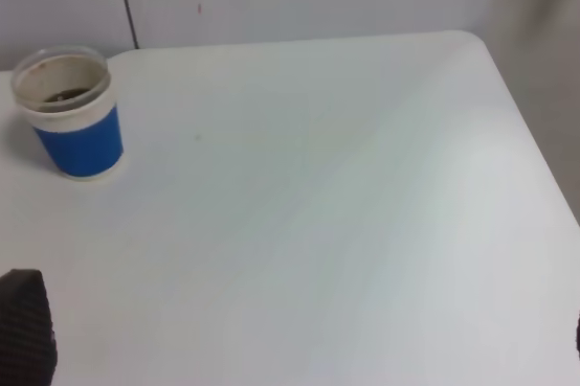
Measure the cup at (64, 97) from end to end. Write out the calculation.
Real size ≈ 11.2 cm
Edge pixels: (51, 48), (88, 179)
Size in pixels = √((88 − 51)² + (179 − 48)²) = 136 px
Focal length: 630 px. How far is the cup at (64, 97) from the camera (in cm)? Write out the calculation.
Depth = focal length × real size ÷ size in pixels = 630 × 11.2 ÷ 136 = 51.9 cm
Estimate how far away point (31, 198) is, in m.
0.531
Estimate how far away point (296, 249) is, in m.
0.493
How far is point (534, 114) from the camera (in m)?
0.850
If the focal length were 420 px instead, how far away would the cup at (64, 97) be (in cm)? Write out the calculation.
Depth = focal length × real size ÷ size in pixels = 420 × 11.2 ÷ 136 = 34.6 cm
